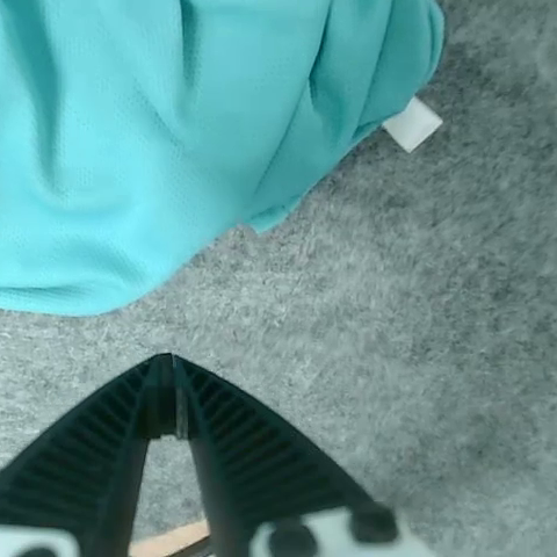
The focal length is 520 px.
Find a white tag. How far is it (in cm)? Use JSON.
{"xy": [411, 124], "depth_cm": 15.9}
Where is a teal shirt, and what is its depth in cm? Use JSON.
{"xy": [101, 138], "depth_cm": 15.1}
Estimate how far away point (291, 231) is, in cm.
18.6
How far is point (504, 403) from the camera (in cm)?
22.4
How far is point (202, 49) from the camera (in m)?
0.134
